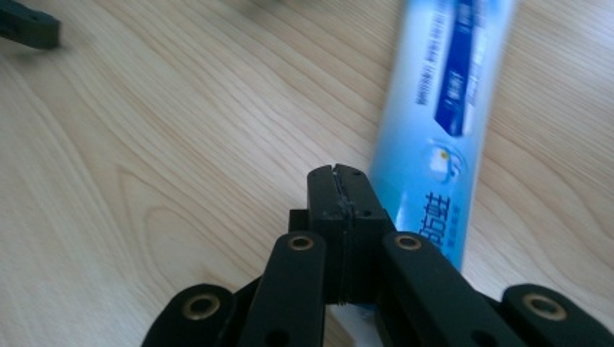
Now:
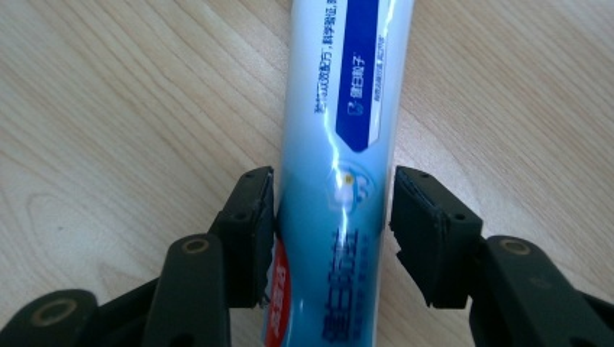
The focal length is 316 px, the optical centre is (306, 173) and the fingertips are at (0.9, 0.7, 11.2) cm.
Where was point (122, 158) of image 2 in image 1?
[235, 176]
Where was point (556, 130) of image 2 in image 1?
out of view
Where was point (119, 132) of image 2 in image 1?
[233, 155]
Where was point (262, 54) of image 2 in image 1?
[359, 92]
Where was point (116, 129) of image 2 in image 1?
[231, 152]
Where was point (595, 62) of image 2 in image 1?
out of view
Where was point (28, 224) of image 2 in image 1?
[143, 235]
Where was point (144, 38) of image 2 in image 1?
[259, 85]
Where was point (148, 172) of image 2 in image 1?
[258, 189]
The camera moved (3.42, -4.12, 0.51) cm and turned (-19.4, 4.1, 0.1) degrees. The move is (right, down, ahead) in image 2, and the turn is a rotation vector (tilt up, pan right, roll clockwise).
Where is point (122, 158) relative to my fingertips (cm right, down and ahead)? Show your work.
In image 1: (235, 176)
Lens distortion: small
Without the rotation = (235, 176) rotated by (19.4, -4.1, -0.1) degrees = (206, 64)
Shift in y = 64 - 158 = -94 px
Pixels from centre = 64 - 173 = -109 px
Depth = (focal length * move down - pixels from centre * move ahead) / shift = (316 * (-4.12) - (-109) * 0.51) / (-94) = (-1301.92 - (-55.59)) / (-94) = -1246.33 / (-94) = 13.3 cm
Right of the camera = (x - centre x) * depth / focal length = (122 - 306) * 13.3 / 316 = -7.7 cm
Down from the camera = (y - centre y) * depth / focal length = (158 - 173) * 13.3 / 316 = -0.6 cm
From the fingertips = (right, down, depth) - fingertips = (-7.7, -0.6, 13.3) - (0.9, 0.7, 11.2) = (-8.6, -1.3, 2.1) cm
Is that point where the fingertips would close? no
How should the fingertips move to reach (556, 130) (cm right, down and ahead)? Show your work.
In image 1: out of view, so can't triangulate
Depth ≈ 12.8 cm
Right of the camera ≈ 10.3 cm
Down from the camera ≈ -1.7 cm
From the fingertips = (right, down, depth) - fingertips = (10.3, -1.7, 12.8) - (0.9, 0.7, 11.2) = (9.4, -2.4, 1.6) cm
Is that point where the fingertips would close? no
